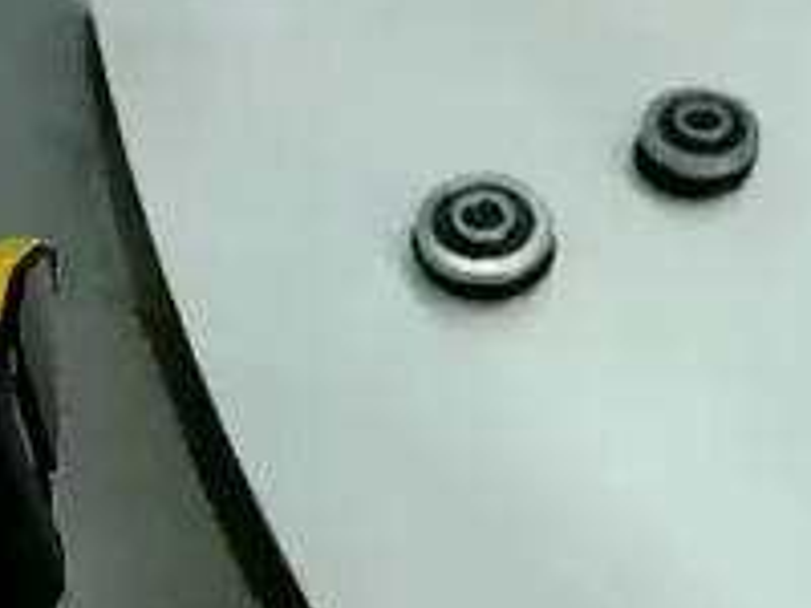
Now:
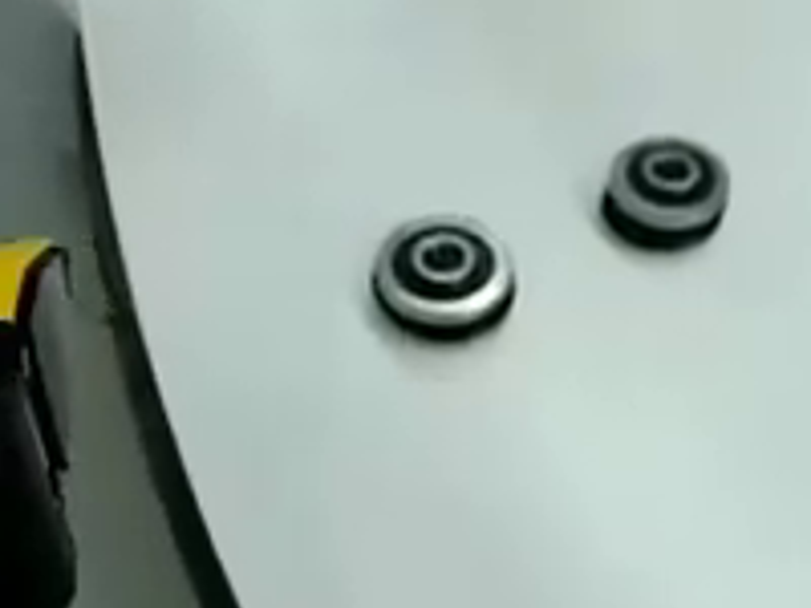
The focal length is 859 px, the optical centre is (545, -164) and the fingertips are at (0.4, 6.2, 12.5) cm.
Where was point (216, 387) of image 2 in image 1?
[257, 357]
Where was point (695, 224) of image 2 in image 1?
[728, 173]
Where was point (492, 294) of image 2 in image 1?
[533, 252]
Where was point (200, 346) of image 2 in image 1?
[242, 317]
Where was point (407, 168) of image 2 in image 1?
[436, 130]
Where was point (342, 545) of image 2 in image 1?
[395, 512]
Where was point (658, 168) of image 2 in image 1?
[690, 118]
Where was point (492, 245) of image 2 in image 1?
[531, 201]
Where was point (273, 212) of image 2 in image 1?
[303, 179]
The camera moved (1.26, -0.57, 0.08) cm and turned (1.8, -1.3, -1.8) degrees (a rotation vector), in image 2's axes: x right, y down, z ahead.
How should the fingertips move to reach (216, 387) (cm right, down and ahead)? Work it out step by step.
Match in image 1: (257, 357)
Lens distortion: too large to triangulate
Depth ≈ 19.9 cm
Right of the camera ≈ -9.6 cm
Down from the camera ≈ 16.0 cm
From the fingertips = (right, down, depth) - fingertips = (-9.6, 16.0, 19.9) - (0.4, 6.2, 12.5) = (-10.0, 9.8, 7.4) cm
Between the fingers? no
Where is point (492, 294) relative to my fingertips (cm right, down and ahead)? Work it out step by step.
Match in image 1: (533, 252)
Lens distortion: large, but it has little effect on this depth
With the camera's turn undone = (533, 252) rotated by (-1.8, 1.3, 1.8) degrees = (539, 285)
Parallax in x = 539 - 492 = 47 px
Pixels from centre = 539 - 545 = -6 px
Depth = (focal length · move right - pixels from centre · move ahead) / parallax = (859 · 1.26 - (-6) · 0.08) / 47 = (1082.34 - (-0.48)) / 47 = 1082.82 / 47 = 23.0 cm
Right of the camera ≈ -1.6 cm
Down from the camera ≈ 13.7 cm
From the fingertips = (right, down, depth) - fingertips = (-1.6, 13.7, 23.0) - (0.4, 6.2, 12.5) = (-2.0, 7.5, 10.5) cm
Between the fingers? no
